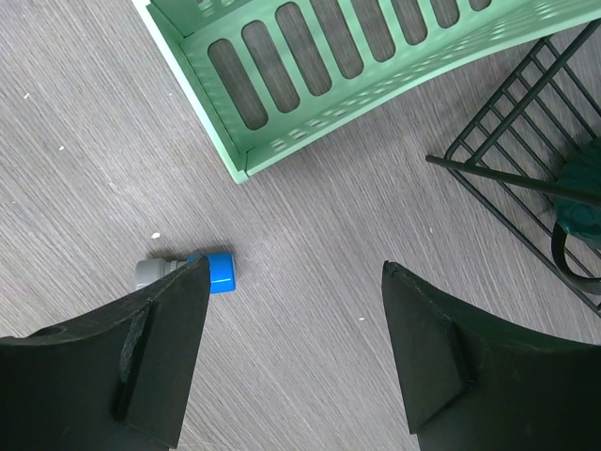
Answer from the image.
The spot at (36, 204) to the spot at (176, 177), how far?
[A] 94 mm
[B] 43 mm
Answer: [A]
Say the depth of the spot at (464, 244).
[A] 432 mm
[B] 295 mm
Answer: [B]
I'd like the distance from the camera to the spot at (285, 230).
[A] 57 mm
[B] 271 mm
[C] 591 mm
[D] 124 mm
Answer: [B]
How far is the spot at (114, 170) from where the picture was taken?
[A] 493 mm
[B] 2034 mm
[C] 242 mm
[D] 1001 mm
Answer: [C]
